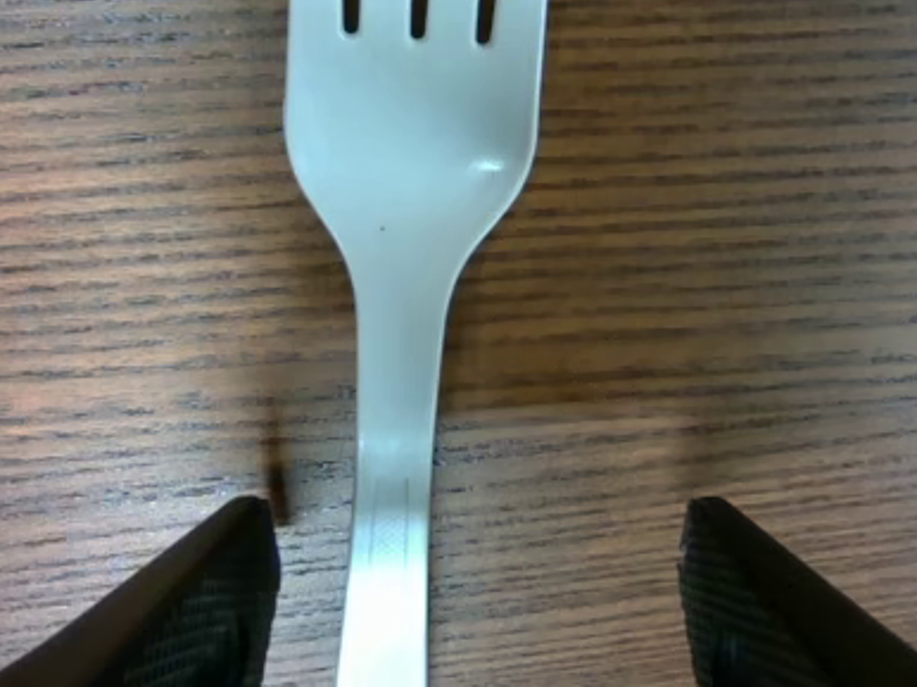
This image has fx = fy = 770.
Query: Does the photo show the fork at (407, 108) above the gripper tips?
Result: yes
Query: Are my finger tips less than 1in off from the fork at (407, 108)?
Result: no
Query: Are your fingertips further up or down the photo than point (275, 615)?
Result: up
